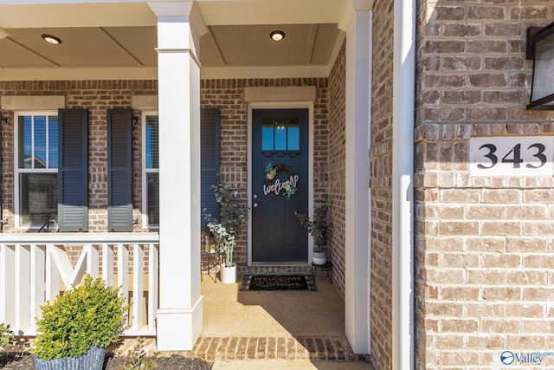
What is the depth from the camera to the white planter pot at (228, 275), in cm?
377.0
